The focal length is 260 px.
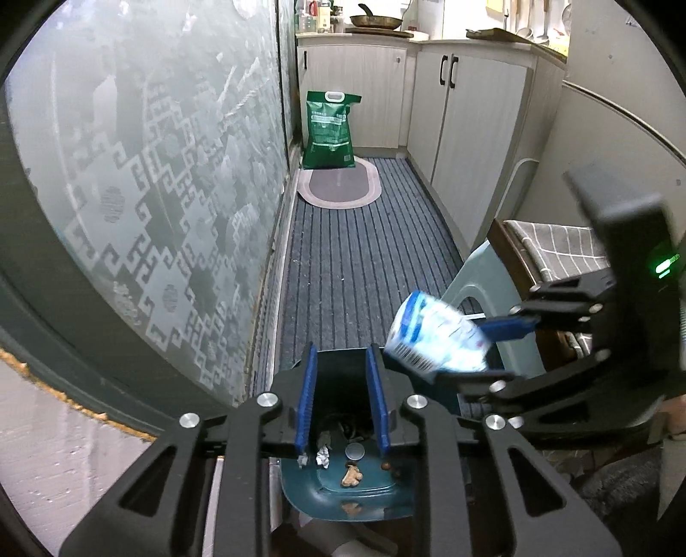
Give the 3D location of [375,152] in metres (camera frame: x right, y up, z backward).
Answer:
(0.201, 0.755, -1.375)

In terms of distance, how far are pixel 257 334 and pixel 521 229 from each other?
502 mm

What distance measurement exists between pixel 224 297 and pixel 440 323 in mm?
323

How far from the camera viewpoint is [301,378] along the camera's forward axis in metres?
0.096

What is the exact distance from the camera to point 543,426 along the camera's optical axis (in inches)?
2.98

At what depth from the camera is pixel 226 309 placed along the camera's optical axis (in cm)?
38.6

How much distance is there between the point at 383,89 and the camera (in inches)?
42.13

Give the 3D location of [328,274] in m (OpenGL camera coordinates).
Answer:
(-0.036, 0.028, -0.813)

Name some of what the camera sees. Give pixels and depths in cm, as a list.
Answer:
- dustpan (325, 492): 41.1 cm

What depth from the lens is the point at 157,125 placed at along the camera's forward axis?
17.4 cm

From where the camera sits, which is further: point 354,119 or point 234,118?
point 354,119

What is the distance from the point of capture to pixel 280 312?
699mm

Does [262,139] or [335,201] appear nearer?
[262,139]

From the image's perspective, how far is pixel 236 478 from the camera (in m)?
0.046

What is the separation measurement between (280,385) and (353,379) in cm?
33.9

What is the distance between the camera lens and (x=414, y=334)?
0.156 m

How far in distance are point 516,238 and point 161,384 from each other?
0.377m

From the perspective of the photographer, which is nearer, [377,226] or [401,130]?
[377,226]
